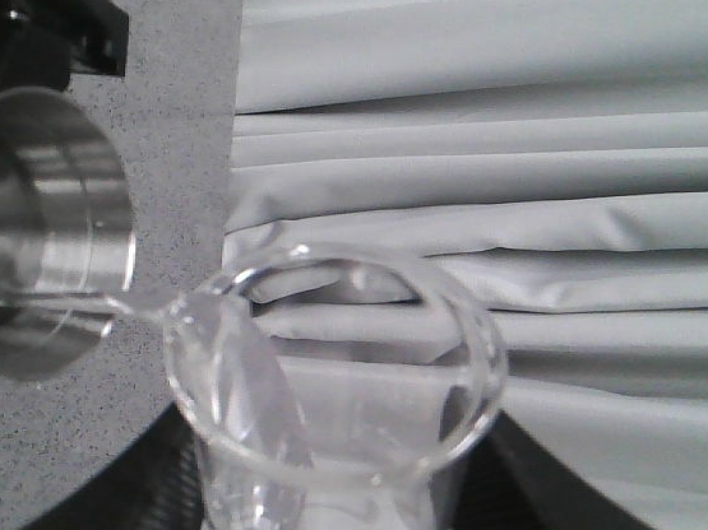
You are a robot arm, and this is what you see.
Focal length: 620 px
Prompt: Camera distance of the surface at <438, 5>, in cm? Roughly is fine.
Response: 58 centimetres

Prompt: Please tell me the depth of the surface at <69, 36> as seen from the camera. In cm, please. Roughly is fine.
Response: 17 centimetres

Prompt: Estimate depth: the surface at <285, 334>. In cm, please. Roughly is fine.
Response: 12 centimetres

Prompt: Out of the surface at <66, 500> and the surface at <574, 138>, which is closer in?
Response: the surface at <66, 500>

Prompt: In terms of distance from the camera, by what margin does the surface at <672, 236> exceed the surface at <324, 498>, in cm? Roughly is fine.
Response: 41 centimetres

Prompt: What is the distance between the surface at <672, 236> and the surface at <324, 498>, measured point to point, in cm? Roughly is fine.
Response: 48 centimetres

